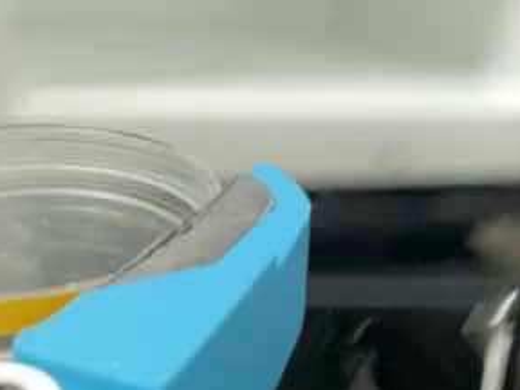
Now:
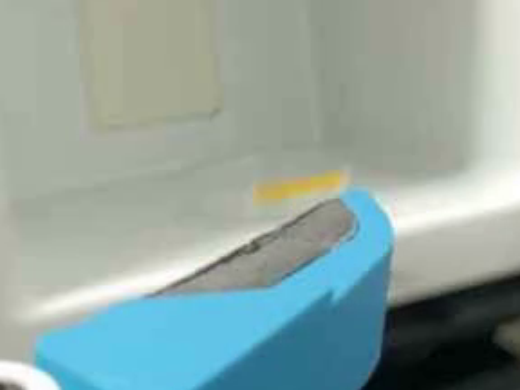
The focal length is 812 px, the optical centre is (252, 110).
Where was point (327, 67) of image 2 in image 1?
out of view
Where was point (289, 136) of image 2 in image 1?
[296, 11]
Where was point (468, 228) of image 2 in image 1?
[473, 124]
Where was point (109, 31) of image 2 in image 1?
out of view
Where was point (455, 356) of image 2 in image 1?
[427, 247]
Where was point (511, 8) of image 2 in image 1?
out of view
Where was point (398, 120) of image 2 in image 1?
[414, 13]
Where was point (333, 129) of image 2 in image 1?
[342, 13]
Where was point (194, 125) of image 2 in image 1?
out of view
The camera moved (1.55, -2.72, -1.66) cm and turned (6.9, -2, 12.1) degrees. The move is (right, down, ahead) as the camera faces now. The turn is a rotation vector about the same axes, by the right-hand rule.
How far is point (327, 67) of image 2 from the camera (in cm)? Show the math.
In image 1: out of view, so can't triangulate
Depth ≈ 59.1 cm
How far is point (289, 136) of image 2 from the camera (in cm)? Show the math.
In image 1: (296, 11)
Lens distortion: small
With the camera's turn undone = (296, 11) rotated by (-6.9, 2, -12.1) degrees = (312, 99)
Parallax in y = 99 - 136 = -37 px
Pixels from centre = 99 - 110 = -11 px
Depth = (focal length * move down - pixels from centre * move ahead) / parallax = (812 * (-2.72) - (-11) * (-1.66)) / (-37) = (-2208.64 - 18.26) / (-37) = -2226.9 / (-37) = 60.2 cm
